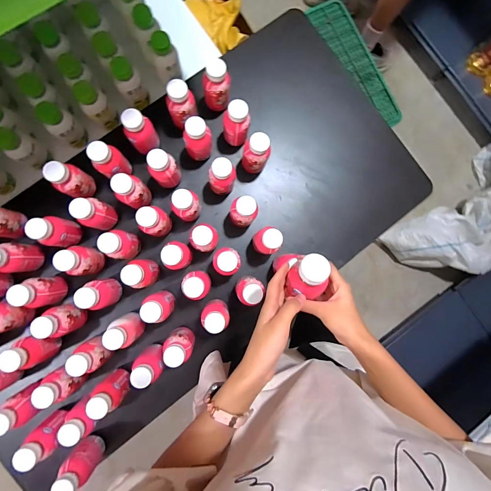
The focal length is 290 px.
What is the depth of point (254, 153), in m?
0.60
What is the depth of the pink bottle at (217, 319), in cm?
60.2
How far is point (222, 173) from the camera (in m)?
0.60
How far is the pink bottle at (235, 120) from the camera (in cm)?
62.3
